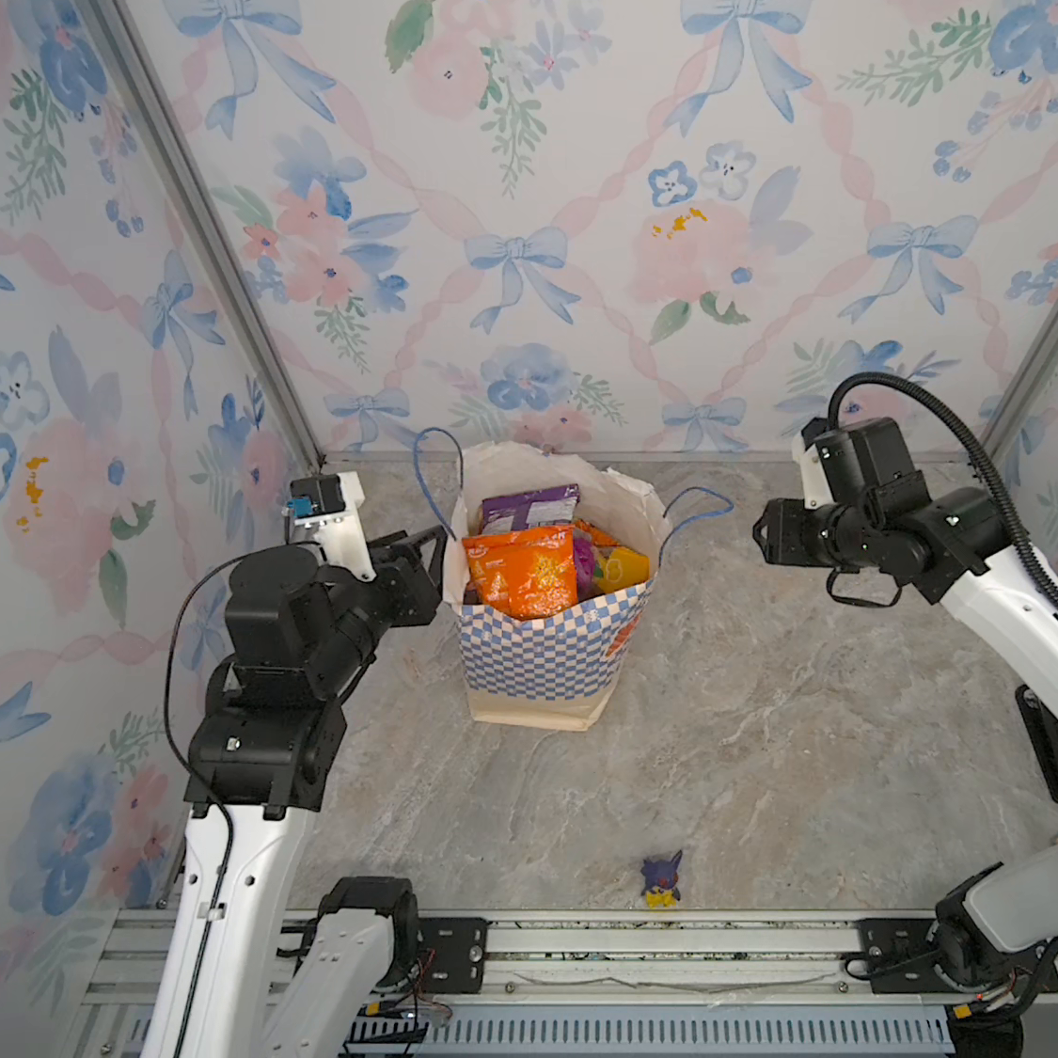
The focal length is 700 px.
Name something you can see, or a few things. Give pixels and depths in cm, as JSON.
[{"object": "purple toy figure", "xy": [660, 877], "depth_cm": 75.9}]
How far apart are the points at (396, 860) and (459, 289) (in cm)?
76.6
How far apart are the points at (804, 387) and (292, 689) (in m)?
0.94
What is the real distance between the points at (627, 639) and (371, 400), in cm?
65.7
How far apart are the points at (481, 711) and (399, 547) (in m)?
0.40
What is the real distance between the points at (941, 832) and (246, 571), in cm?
81.2
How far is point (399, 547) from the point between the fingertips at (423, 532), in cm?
8.5
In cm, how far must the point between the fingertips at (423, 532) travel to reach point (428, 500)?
9.0
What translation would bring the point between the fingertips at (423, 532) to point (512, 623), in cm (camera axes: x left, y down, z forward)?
-7.8, 9.3, 5.0
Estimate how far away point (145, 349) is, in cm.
83.6
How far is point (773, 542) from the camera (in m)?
0.70
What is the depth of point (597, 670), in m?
0.82
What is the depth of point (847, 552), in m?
0.62
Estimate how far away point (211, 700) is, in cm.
48.0
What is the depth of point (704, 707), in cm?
94.3
